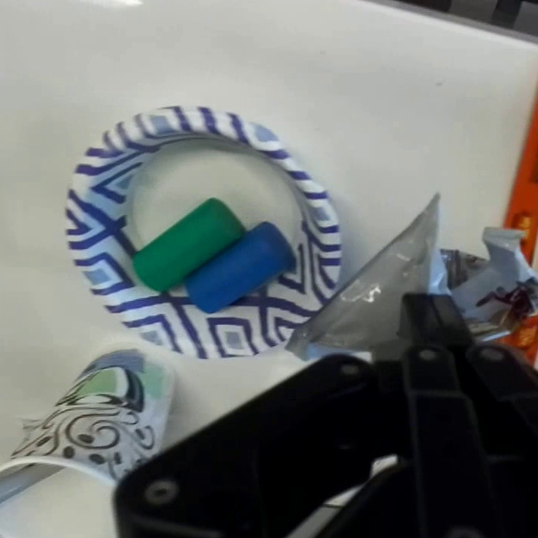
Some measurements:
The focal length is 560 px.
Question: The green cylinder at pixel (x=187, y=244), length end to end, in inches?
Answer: About 2.6 in.

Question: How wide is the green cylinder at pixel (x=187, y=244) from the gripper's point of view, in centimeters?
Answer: About 2.8 cm.

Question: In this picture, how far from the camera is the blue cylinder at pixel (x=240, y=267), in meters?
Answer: About 0.317 m.

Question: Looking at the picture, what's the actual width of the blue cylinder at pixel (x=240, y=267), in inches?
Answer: About 1.2 in.

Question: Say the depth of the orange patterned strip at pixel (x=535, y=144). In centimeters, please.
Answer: About 29.6 cm.

